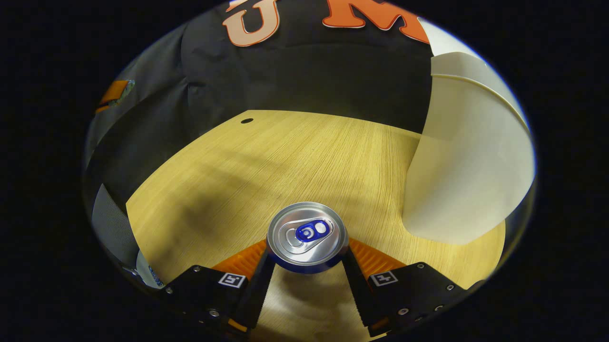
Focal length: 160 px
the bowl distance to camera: Not in the image
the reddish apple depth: Not visible
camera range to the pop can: 10.7 centimeters
